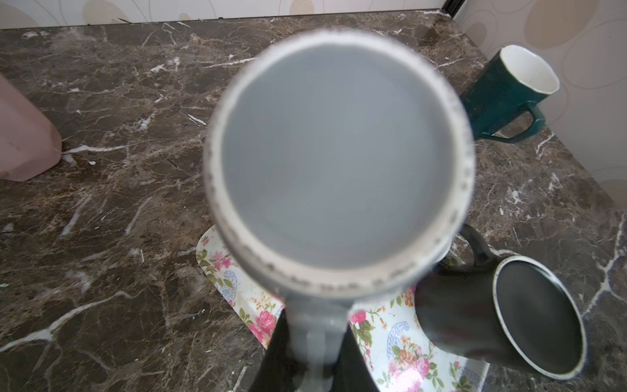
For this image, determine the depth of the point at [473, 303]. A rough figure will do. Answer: approx. 18 cm
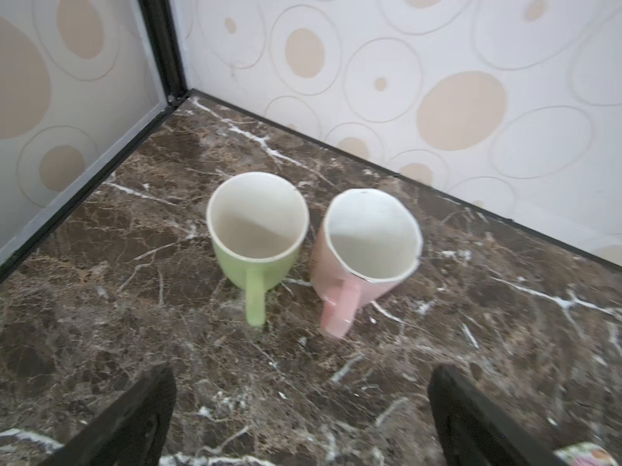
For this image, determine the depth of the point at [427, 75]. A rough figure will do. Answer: approx. 34 cm
